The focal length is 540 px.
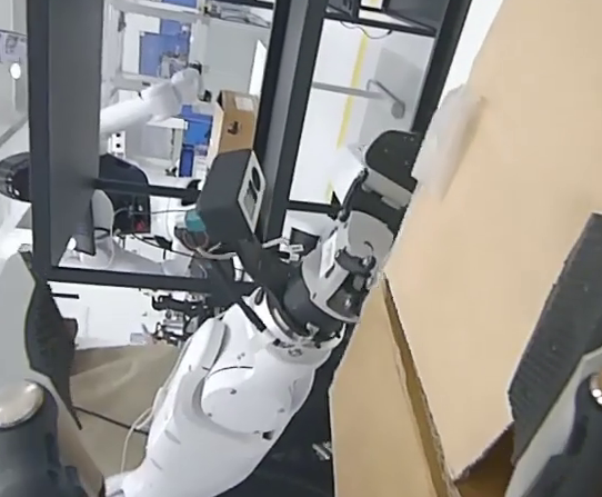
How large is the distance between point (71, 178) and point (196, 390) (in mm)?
455

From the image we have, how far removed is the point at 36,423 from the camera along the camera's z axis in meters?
0.080

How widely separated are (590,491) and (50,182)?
2.461 feet

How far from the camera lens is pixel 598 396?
7.1cm

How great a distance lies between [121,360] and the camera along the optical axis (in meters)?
0.905

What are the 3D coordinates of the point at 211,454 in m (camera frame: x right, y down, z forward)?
(-0.081, 0.187, 0.513)

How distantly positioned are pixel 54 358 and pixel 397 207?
1.048 feet

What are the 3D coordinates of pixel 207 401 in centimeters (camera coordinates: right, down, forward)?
(-7.9, 13.0, 47.2)

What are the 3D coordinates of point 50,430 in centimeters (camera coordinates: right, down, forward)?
(-3.5, 2.6, 8.0)

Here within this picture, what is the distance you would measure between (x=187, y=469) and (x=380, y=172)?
33.2 centimetres

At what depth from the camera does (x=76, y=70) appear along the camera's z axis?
0.756 meters

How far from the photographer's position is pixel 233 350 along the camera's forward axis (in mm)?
452

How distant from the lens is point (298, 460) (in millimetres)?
873

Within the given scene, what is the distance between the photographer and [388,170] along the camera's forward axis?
39.5 centimetres

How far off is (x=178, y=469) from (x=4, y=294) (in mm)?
471

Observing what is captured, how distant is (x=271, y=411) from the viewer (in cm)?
47.1

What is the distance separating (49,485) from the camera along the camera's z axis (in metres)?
0.073
